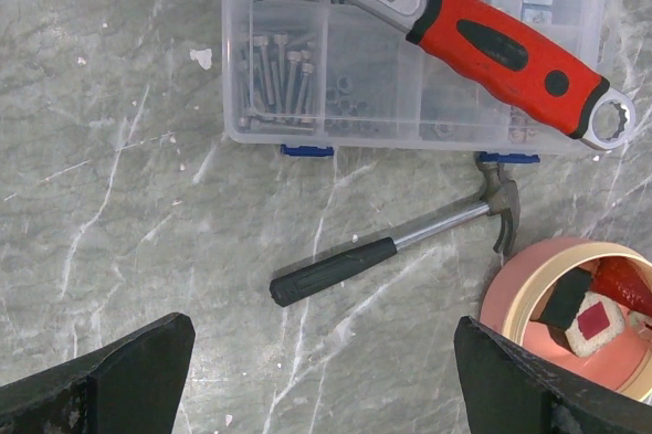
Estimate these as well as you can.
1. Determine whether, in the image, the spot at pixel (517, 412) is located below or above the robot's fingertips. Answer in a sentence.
In the image, the spot at pixel (517, 412) is below the robot's fingertips.
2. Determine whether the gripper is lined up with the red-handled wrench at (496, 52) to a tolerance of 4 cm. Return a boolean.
false
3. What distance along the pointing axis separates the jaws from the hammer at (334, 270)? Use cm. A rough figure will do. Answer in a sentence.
Measured along the approach axis, the fingertips are short of the hammer at (334, 270) by 10 cm.
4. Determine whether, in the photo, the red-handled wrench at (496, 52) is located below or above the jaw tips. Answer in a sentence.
The red-handled wrench at (496, 52) appears above the jaw tips in the photo.
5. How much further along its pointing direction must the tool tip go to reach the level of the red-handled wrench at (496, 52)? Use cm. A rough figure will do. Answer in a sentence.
The forward offset of the red-handled wrench at (496, 52) from the gripper's fingertips along the tool axis is 15 cm.
